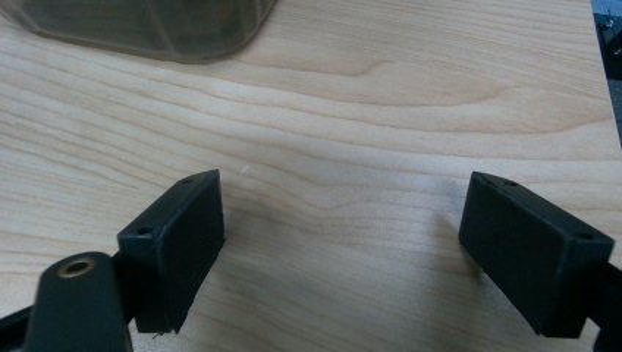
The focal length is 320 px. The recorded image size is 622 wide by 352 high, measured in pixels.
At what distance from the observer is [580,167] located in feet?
0.372

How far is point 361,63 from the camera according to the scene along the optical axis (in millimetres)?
139

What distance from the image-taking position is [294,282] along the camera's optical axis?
3.77 inches

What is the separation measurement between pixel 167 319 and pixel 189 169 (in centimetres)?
6.1

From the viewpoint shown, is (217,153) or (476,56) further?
(476,56)

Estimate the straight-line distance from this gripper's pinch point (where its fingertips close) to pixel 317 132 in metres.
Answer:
0.025

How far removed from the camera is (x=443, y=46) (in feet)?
0.472

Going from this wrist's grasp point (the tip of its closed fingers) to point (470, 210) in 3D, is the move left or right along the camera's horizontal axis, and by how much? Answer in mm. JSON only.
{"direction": "right", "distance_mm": 34}

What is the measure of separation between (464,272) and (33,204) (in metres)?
0.144

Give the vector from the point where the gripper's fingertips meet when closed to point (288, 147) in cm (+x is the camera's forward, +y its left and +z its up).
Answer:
(0.6, 1.7, 1.7)

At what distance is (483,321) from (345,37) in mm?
124

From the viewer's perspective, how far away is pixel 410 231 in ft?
0.338

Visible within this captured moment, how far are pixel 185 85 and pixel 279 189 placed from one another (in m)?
0.064

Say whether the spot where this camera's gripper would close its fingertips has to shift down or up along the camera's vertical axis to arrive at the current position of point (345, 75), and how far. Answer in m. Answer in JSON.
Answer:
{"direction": "up", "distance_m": 0.049}

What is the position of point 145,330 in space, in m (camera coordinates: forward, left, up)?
(0.064, 0.034, -0.032)

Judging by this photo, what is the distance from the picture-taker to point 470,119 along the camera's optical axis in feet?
0.407

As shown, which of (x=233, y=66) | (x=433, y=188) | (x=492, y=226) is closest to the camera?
(x=492, y=226)

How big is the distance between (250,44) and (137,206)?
85mm

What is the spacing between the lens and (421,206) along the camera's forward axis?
4.22 inches

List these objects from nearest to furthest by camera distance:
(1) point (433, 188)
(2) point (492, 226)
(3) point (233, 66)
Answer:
(2) point (492, 226) < (1) point (433, 188) < (3) point (233, 66)

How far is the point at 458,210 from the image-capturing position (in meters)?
0.106

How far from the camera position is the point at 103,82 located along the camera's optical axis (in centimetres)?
13.4

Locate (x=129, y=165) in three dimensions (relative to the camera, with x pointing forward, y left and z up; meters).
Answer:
(0.115, 0.066, 0.004)

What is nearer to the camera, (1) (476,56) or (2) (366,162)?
(2) (366,162)

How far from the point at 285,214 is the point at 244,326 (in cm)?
3.5

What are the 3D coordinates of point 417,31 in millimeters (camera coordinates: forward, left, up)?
(148, -50, 67)

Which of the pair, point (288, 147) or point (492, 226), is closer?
point (492, 226)
